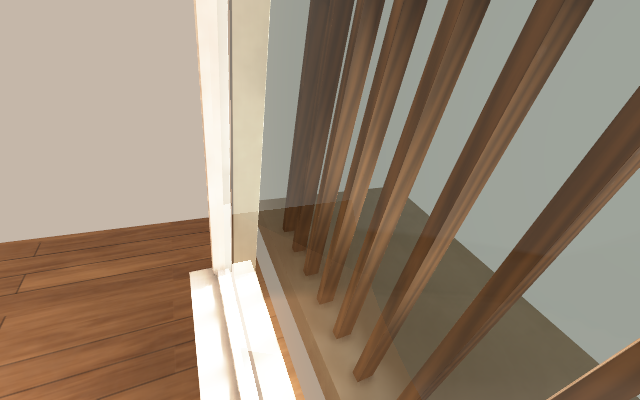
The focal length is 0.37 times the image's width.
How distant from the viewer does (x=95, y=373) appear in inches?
45.39

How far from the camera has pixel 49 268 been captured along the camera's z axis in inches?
59.51

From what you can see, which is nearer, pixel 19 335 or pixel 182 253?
pixel 19 335

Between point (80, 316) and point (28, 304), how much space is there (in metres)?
0.27

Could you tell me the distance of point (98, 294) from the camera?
1437 mm

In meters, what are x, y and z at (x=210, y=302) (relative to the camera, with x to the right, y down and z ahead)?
(-0.440, 0.412, 1.097)

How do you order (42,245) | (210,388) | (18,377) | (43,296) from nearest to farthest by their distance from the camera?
(210,388) < (18,377) < (43,296) < (42,245)

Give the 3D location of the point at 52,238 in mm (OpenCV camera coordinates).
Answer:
(-1648, 237, 1679)

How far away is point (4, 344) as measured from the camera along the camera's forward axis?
1.18 metres

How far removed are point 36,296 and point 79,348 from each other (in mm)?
425

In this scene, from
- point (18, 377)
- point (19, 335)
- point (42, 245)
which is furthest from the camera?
point (42, 245)

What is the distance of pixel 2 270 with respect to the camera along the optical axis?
1456 millimetres

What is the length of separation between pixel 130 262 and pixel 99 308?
0.31m

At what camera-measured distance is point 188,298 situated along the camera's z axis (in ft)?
4.94

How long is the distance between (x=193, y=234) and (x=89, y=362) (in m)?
0.87

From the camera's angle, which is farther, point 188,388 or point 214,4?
point 188,388

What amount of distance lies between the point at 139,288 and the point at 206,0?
1474mm

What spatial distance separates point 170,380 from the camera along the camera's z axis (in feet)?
3.86

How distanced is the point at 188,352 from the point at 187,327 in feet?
0.42

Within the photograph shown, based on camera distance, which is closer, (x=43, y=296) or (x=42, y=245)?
(x=43, y=296)

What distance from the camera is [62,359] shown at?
1174 mm

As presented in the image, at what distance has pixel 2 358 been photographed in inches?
44.92

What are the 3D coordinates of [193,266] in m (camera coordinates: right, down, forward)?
(-0.782, 0.411, 1.685)
